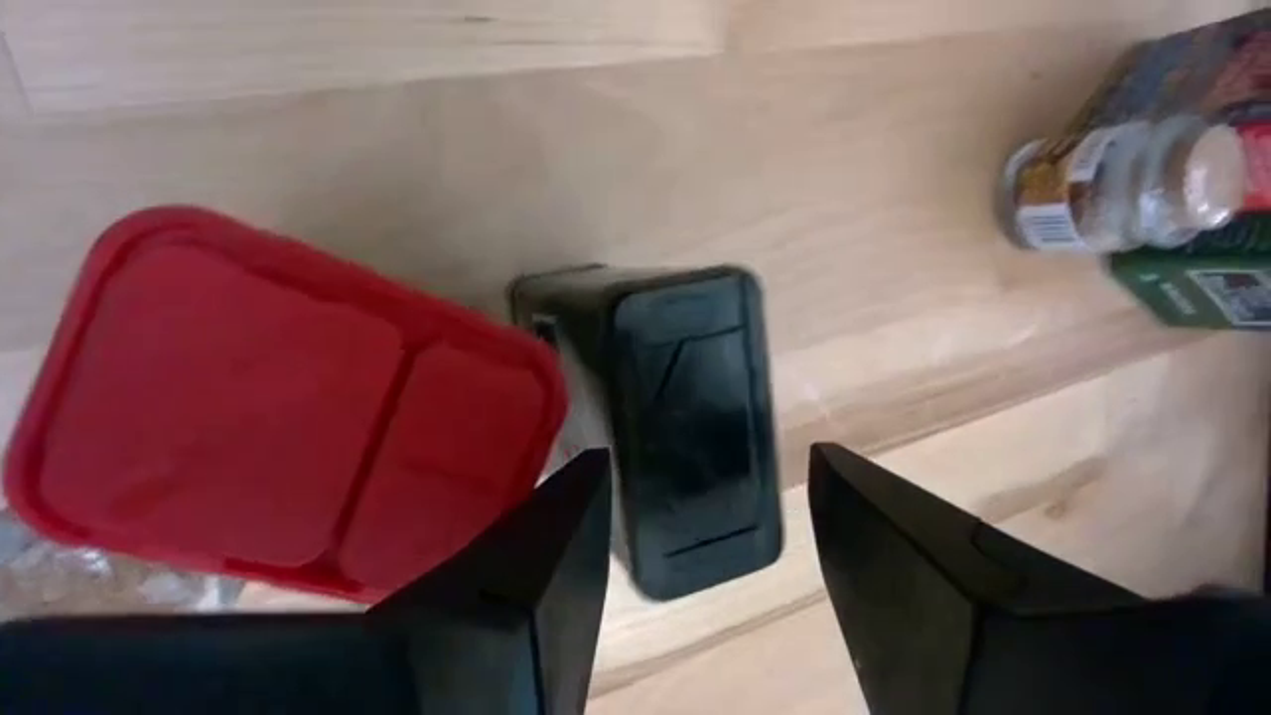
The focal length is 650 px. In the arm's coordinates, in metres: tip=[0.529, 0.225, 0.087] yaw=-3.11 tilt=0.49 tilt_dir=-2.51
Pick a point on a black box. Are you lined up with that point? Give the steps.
Black box: at (684, 429)
Spot straight below the gripper: (700, 465)
Gap right in the image: about -0.003 m
Gap up in the image: about 0.006 m
Image right, in the arm's axes = (cos(yaw), sin(yaw)) = (cos(-3.11), sin(-3.11)) = (-1.000, -0.032)
Image up, in the arm's axes = (-sin(yaw), cos(yaw)) = (0.032, -1.000)
Move = gap right * image right + gap up * image up = -0.003 * (-1.000, -0.032) + 0.006 * (0.032, -1.000) = (0.003, -0.006) m
New position = tip + move = (0.529, 0.225) + (0.003, -0.006) = (0.532, 0.219) m
Distance to move = sqrt(0.003^2 + (-0.006)^2) = 0.007 m
Lined up (within 0.02 m)? 0.007 < 0.02, so yes
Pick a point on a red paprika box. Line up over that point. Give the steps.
Red paprika box: at (279, 406)
Spot straight below the gripper: (700, 465)
Gap right in the image: about -0.063 m
Gap up in the image: about 0.014 m
Image right, in the arm's axes = (cos(yaw), sin(yaw)) = (cos(-3.11), sin(-3.11)) = (-1.000, -0.032)
Image up, in the arm's axes = (-sin(yaw), cos(yaw)) = (0.032, -1.000)
Move = gap right * image right + gap up * image up = -0.063 * (-1.000, -0.032) + 0.014 * (0.032, -1.000) = (0.063, -0.012) m
New position = tip + move = (0.529, 0.225) + (0.063, -0.012) = (0.592, 0.213) m
Distance to move = sqrt(0.063^2 + (-0.012)^2) = 0.064 m
Lined up before moving (within 0.02 m)? 0.064 >= 0.02, so no
